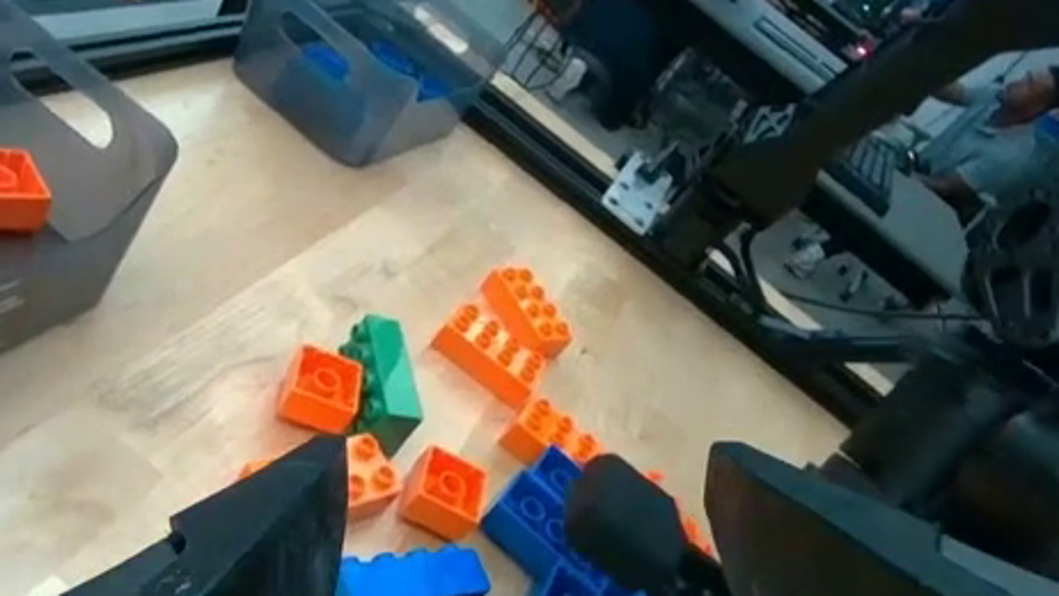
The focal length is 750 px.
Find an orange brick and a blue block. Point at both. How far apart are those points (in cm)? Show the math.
Orange brick: at (482, 349), depth ≈ 43.4 cm
Blue block: at (425, 581), depth ≈ 29.1 cm
Offset in the image plane ≈ 9.4 cm
Depth offset = 43.4 − 29.1 = 14.3 cm
Straight-line distance = √(offset in the image plane² + depth offset²) = √(9.4² + 14.3²) = 17.1 cm
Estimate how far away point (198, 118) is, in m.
0.47
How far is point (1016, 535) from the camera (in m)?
0.20
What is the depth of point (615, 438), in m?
0.48
